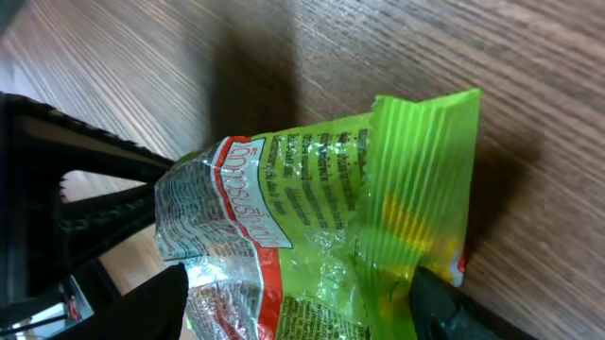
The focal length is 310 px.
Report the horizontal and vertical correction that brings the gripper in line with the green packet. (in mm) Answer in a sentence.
Lining the jaws up with the green packet requires a translation of 14 millimetres right and 24 millimetres up.
